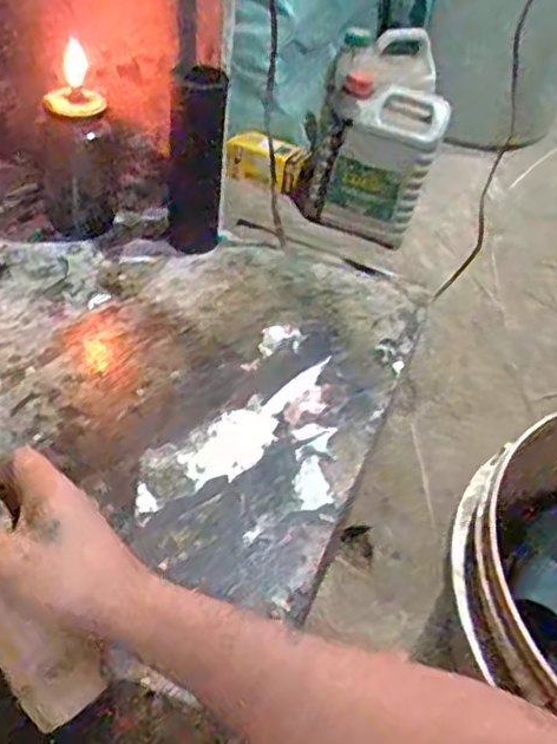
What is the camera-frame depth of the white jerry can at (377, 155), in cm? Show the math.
Edges: (397, 83), (345, 233)
Real size parallel to the image plane ~ 24.6 cm
Size in pixels = sqrt((397 - 345)**2 + (233 - 83)**2) = 159 px
Focal length ~ 750 px
Depth = focal length * real size / size in pixels = 750 * 24.6 / 159 = 116.0 cm
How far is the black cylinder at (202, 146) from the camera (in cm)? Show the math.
Edges: (202, 63), (189, 253)
Real size parallel to the image plane ~ 19.3 cm
Size in pixels = sqrt((202 - 189)**2 + (253 - 63)**2) = 190 px
Depth = focal length * real size / size in pixels = 750 * 19.3 / 190 = 76.2 cm
